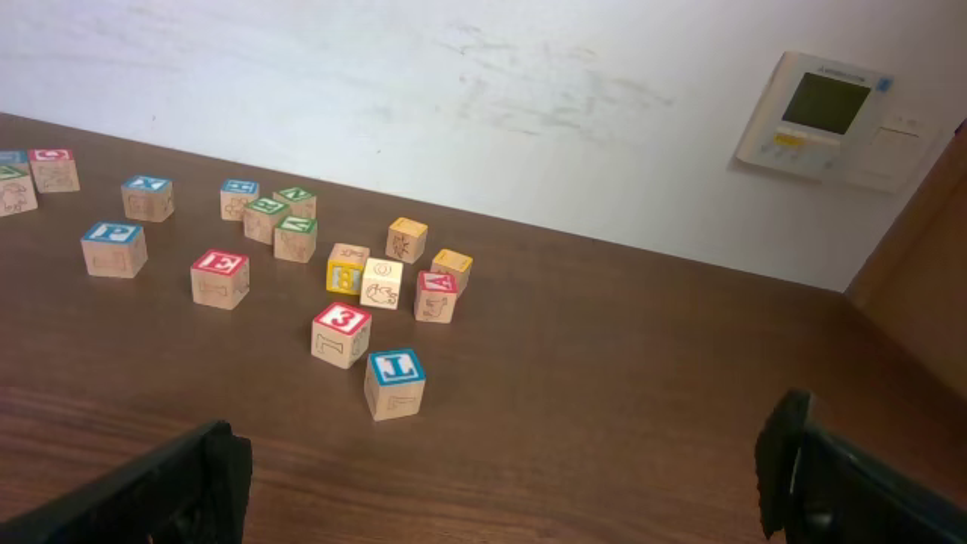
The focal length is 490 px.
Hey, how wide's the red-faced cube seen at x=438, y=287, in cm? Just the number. 3.1
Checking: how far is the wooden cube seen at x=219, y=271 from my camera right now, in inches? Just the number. 13.8
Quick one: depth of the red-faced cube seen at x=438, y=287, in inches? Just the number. 15.8
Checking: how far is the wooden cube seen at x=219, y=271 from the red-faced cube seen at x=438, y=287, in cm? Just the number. 16.2
